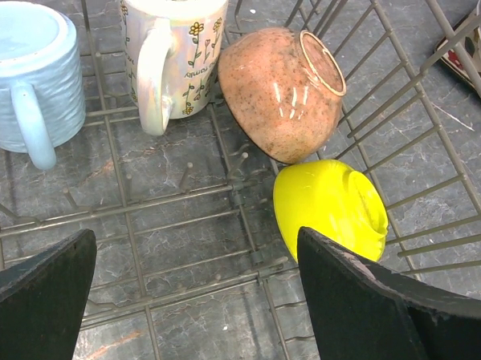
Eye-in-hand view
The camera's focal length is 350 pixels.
(1) Which lateral side of the fingertips, as seen in the photo, is the glossy lime-green bowl at (325, 196) on?
Solution: Right.
(2) Seen from the wrist camera, is moving the glossy lime-green bowl at (325, 196) toward the dish rack at (195, 320) a move to the right or to the left?
Solution: Left.
(3) To drag the dish rack at (195, 320) across to the glossy lime-green bowl at (325, 196), does it go up or down in the image?
Solution: Up.
(4) After the gripper moves 0.02m in its pointing direction, are the fingertips beyond the point level with the dish rack at (195, 320)? Yes or no?
Solution: No.
